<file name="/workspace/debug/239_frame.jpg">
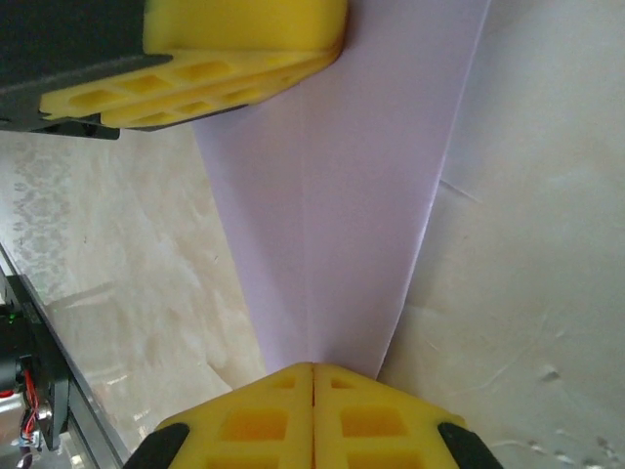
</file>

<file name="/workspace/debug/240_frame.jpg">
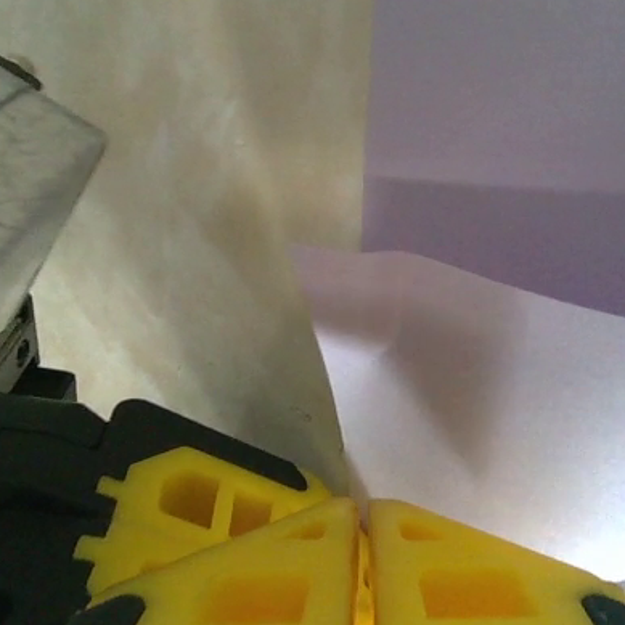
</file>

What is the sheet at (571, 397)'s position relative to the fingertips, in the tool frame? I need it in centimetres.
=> Move 3.1 cm to the right, 1.7 cm up and 0.9 cm forward.
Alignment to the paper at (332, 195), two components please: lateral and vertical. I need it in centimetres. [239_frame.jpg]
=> 0.4 cm to the right and 4.1 cm up, then it's aligned.
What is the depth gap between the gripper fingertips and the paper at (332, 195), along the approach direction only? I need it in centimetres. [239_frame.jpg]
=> 2.1 cm from the fingertips.
